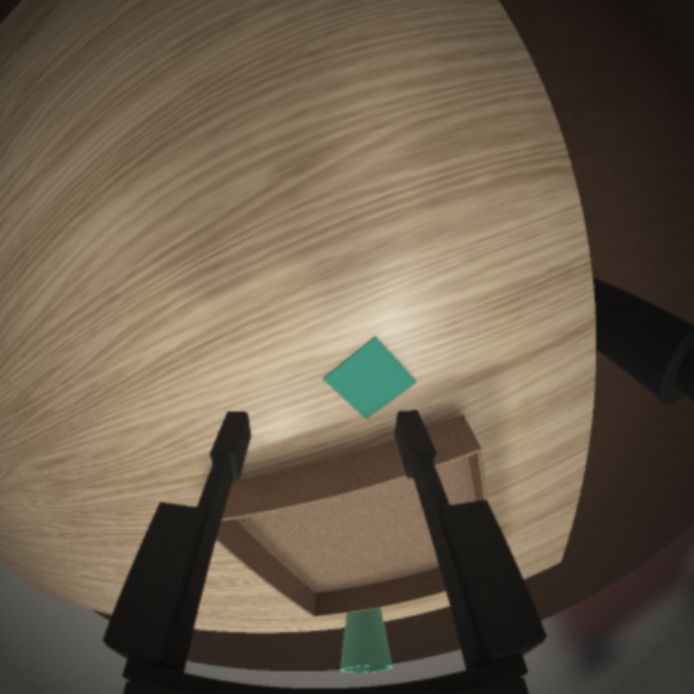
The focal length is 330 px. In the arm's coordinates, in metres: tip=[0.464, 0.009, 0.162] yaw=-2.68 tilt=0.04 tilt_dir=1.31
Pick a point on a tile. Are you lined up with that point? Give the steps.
Tile: at (369, 378)
Spot straight below the gripper: (325, 343)
Error right in the image ≈ 0.029 m
Error up in the image ≈ -0.025 m
Image right, in the arm's axes = (cos(yaw), sin(yaw)) = (cos(-2.68), sin(-2.68)) = (-0.895, -0.445)
Image up, in the arm's axes = (-sin(yaw), cos(yaw)) = (0.445, -0.895)
Move = error right × image right + error up × image up = 0.029 × (-0.895, -0.445) + (-0.025) × (0.445, -0.895) = (-0.037, 0.009) m
Goal = tip + move = (0.464, 0.009) + (-0.037, 0.009) = (0.427, 0.018) m
Length of the move = √((-0.037)² + 0.009²) = 0.038 m
Lined up (within 0.02 m)? 0.038 ≥ 0.02, so no
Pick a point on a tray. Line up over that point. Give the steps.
Tray: at (351, 531)
Spot straight below the gripper: (325, 343)
Error right in the image ≈ 0.024 m
Error up in the image ≈ -0.201 m
Image right, in the arm's axes = (cos(yaw), sin(yaw)) = (cos(-2.68), sin(-2.68)) = (-0.895, -0.445)
Image up, in the arm's axes = (-sin(yaw), cos(yaw)) = (0.445, -0.895)
Move = error right × image right + error up × image up = 0.024 × (-0.895, -0.445) + (-0.201) × (0.445, -0.895) = (-0.111, 0.169) m
Goal = tip + move = (0.464, 0.009) + (-0.111, 0.169) = (0.353, 0.178) m
Length of the move = √((-0.111)² + 0.169²) = 0.202 m
Lined up before the move (within 0.02 m)? 0.202 ≥ 0.02, so no
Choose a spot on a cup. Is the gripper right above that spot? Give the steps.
Cup: at (365, 643)
Spot straight below the gripper: (325, 343)
Error right in the image ≈ 0.050 m
Error up in the image ≈ -0.385 m
Image right, in the arm's axes = (cos(yaw), sin(yaw)) = (cos(-2.68), sin(-2.68)) = (-0.895, -0.445)
Image up, in the arm's axes = (-sin(yaw), cos(yaw)) = (0.445, -0.895)
Move = error right × image right + error up × image up = 0.050 × (-0.895, -0.445) + (-0.385) × (0.445, -0.895) = (-0.216, 0.322) m
Goal = tip + move = (0.464, 0.009) + (-0.216, 0.322) = (0.248, 0.331) m
Length of the move = √((-0.216)² + 0.322²) = 0.388 m
Lined up (within 0.02 m)? 0.388 ≥ 0.02, so no
